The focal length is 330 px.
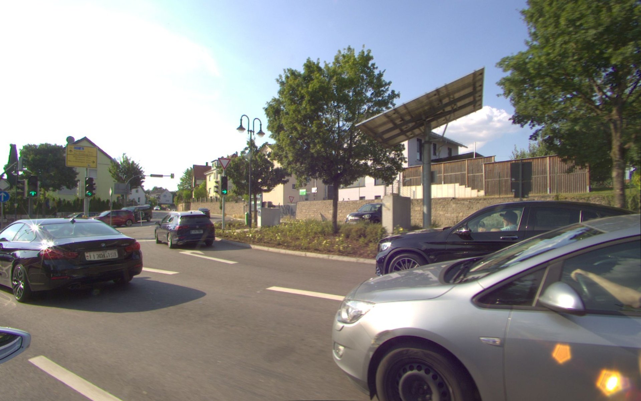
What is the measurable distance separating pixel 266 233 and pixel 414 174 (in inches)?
748

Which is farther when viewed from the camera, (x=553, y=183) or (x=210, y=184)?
(x=210, y=184)

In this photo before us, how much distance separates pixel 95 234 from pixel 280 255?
18.5 feet

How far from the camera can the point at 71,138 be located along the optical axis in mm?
59022

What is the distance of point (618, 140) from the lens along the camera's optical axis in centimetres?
813

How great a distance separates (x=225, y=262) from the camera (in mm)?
9728

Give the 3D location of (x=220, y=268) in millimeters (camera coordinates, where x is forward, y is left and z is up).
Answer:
(8765, 2678, -1576)

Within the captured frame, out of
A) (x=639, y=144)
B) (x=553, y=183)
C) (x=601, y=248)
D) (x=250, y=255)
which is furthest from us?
(x=553, y=183)

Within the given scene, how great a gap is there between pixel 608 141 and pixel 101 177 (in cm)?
6640

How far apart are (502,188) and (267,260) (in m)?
20.9

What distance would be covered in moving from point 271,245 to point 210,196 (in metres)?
67.1

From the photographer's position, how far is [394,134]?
1267cm

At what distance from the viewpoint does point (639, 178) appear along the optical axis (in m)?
18.3

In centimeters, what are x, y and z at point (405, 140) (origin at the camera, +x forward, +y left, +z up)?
(1376, -355, 268)

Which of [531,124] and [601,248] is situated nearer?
[601,248]

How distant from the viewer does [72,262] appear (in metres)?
5.39

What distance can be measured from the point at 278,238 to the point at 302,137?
4349 mm

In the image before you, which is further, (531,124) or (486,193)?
(486,193)

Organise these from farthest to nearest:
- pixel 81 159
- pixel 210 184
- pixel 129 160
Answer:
pixel 210 184 > pixel 129 160 > pixel 81 159

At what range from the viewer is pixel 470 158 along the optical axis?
3103 cm

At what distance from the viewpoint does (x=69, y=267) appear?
5256mm

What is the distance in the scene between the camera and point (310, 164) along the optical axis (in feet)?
43.7

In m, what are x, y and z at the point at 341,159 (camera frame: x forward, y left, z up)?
(13.60, -0.83, 1.86)
